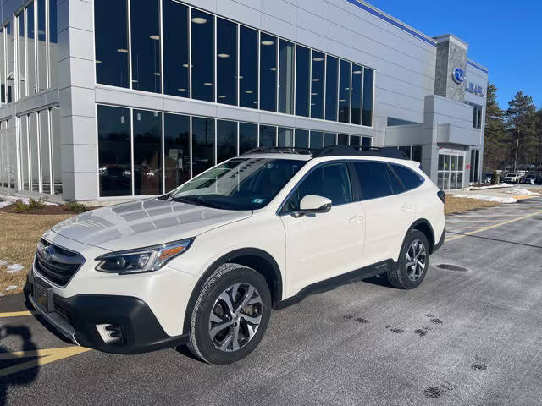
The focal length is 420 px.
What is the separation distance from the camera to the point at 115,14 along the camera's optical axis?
1366 cm

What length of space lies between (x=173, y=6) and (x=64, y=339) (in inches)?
560

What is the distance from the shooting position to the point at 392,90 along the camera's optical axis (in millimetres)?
26797

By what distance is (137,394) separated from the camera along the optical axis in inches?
118

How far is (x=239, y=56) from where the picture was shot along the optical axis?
17578 millimetres

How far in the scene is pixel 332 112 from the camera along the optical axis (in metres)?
22.5

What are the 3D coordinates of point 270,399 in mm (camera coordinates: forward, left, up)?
(2955, 3, -1390)

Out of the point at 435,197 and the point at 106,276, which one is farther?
the point at 435,197

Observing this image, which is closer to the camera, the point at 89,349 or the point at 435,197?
the point at 89,349

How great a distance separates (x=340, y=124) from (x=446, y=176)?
9924mm

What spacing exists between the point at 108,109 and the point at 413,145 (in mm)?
19108

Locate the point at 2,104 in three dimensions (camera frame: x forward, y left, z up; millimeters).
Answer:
(18812, 12084, 4434)

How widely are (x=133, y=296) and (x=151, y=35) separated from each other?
13.8m

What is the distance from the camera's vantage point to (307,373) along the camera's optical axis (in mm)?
3332

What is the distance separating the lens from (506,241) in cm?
970

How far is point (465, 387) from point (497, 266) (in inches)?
183

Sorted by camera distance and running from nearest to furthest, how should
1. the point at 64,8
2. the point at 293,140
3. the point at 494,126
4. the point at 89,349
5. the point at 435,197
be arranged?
the point at 89,349 → the point at 435,197 → the point at 64,8 → the point at 293,140 → the point at 494,126

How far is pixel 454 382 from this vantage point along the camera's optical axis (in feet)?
10.6

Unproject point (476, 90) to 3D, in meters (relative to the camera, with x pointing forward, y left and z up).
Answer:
(39.12, -19.20, 10.49)

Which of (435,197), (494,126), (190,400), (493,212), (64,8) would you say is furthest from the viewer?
(494,126)

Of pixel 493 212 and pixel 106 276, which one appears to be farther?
pixel 493 212

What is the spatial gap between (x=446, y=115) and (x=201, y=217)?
26.7m

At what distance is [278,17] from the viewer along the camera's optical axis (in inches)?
749
